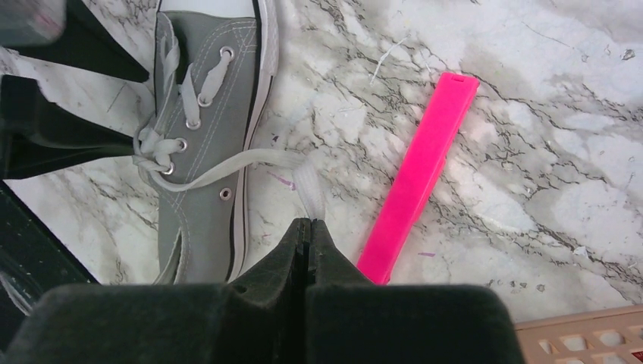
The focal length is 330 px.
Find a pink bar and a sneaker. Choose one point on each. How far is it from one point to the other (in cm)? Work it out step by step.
Pink bar: pixel (421, 170), depth ~ 22.3 cm
Sneaker: pixel (217, 47), depth ~ 20.4 cm
Gap in the image plane ~ 15.2 cm
Depth gap = 22.3 - 20.4 = 1.9 cm
Total distance = sqrt(gap in the image plane**2 + depth gap**2) = sqrt(15.2**2 + 1.9**2) = 15.3 cm
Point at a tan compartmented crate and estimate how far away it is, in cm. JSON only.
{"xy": [592, 337], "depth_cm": 21.4}
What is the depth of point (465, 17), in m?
0.224
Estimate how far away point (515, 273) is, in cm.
23.8
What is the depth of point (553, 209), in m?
0.229
